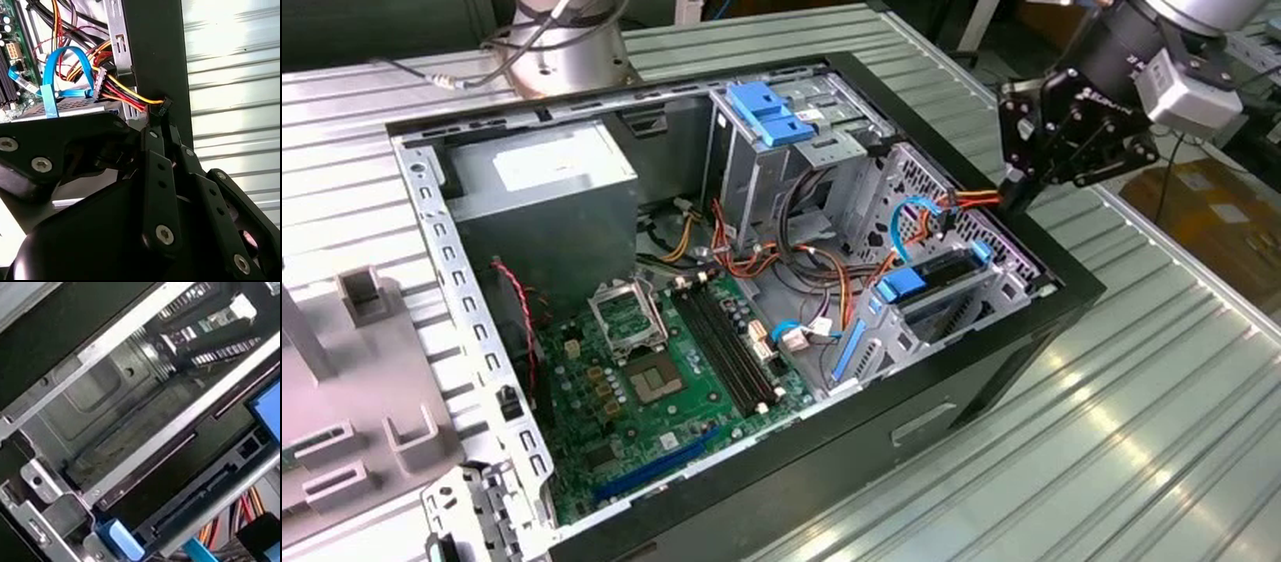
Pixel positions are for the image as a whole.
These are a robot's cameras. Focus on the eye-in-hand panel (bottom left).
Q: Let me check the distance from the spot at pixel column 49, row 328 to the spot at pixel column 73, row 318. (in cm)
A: About 0.8 cm.
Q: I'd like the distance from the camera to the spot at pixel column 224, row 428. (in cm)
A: That's 19.9 cm.
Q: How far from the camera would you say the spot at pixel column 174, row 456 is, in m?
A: 0.194 m or so.
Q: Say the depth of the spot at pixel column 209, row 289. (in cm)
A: Its depth is about 25.0 cm.
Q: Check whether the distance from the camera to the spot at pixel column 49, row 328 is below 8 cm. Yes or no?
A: No
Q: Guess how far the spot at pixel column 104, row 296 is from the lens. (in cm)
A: Its depth is about 16.6 cm.
